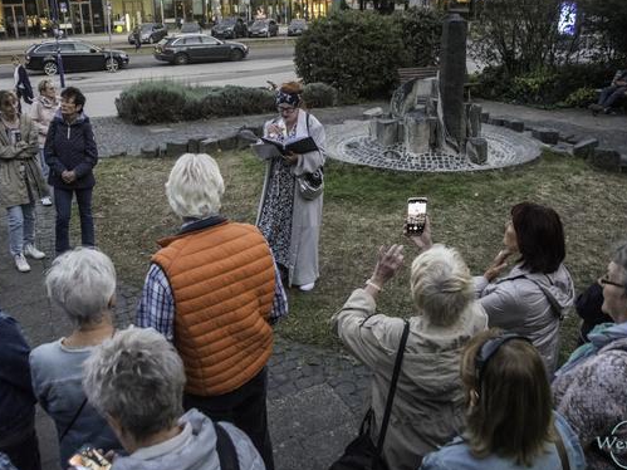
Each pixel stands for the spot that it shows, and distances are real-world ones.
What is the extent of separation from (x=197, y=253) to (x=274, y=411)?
1.80 m

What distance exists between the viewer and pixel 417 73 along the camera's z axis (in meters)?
12.4

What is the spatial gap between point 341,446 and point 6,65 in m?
29.8

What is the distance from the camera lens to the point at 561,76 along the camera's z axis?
15.4 metres

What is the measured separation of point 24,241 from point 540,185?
6728 mm

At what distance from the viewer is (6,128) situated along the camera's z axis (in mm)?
6016

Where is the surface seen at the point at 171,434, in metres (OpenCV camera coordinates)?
(-0.42, 0.59, 1.76)

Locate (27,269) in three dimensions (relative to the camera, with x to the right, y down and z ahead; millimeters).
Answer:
(-2966, 358, 6016)

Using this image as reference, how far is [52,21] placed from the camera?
1751 inches

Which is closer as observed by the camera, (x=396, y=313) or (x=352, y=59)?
(x=396, y=313)

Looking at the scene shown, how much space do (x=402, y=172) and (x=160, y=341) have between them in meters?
7.09

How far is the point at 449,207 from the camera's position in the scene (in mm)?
7609

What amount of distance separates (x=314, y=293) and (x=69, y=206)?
274cm

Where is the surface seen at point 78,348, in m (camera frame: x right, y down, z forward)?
(-0.93, 0.45, 2.30)

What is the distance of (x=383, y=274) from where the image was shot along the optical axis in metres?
2.66

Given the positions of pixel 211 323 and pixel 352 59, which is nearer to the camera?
pixel 211 323

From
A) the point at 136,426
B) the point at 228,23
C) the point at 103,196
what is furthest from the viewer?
the point at 228,23

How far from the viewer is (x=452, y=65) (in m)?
9.12

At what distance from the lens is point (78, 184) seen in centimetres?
597

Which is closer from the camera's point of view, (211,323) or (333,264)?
(211,323)

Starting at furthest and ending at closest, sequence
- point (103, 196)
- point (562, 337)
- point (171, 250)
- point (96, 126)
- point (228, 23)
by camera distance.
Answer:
point (228, 23)
point (96, 126)
point (103, 196)
point (562, 337)
point (171, 250)

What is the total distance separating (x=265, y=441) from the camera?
3.13m

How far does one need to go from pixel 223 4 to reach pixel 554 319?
51.9 m
